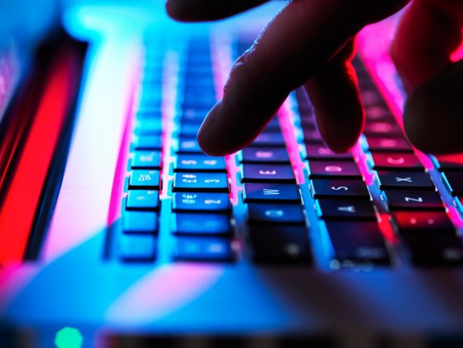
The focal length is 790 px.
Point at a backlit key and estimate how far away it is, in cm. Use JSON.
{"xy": [280, 244], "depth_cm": 19.2}
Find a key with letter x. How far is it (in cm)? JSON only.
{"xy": [404, 181], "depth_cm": 21.5}
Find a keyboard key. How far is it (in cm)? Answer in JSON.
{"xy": [339, 189], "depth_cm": 21.2}
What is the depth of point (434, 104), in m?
0.190
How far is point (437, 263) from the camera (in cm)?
18.9
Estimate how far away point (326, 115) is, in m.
0.218
